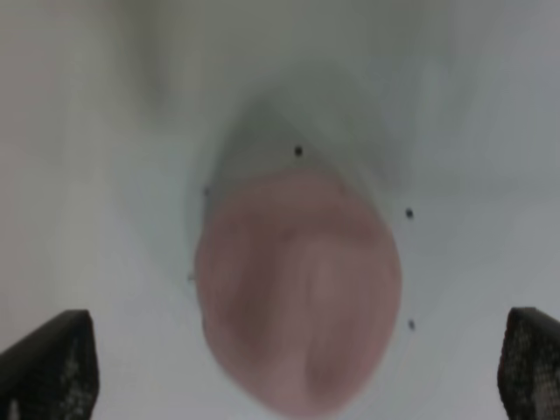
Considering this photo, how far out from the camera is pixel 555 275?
17.9 centimetres

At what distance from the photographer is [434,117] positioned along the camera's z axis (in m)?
0.169

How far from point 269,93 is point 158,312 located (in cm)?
8.8

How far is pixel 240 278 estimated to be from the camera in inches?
6.50

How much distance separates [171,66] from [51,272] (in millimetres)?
85

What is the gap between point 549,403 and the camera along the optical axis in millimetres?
107

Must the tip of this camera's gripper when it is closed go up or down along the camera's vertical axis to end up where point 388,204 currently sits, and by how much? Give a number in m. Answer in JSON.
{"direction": "up", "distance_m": 0.034}

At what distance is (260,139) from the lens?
17.4 centimetres

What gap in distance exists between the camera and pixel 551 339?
0.348 ft

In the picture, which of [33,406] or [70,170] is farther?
[70,170]

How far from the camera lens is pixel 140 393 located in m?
0.200

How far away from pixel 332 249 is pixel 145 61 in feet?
0.278

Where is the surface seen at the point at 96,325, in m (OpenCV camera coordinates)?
(-0.067, 0.041, 0.195)

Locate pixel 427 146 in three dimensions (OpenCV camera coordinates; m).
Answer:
(0.048, -0.022, 0.171)

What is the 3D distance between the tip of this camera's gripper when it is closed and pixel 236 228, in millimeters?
59

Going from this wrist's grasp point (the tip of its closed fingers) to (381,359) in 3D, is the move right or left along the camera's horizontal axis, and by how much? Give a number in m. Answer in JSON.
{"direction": "right", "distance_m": 0.031}

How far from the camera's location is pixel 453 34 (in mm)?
163

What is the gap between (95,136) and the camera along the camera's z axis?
17.7 centimetres

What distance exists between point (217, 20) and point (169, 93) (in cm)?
2.8

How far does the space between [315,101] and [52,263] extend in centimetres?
10.9

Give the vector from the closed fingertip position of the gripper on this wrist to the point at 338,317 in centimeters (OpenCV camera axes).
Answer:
(1.4, 0.2, 4.5)

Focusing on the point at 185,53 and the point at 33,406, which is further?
the point at 185,53

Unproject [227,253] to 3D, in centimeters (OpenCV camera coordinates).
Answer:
(-1.6, 1.3, 16.9)

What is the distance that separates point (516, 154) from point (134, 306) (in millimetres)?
140
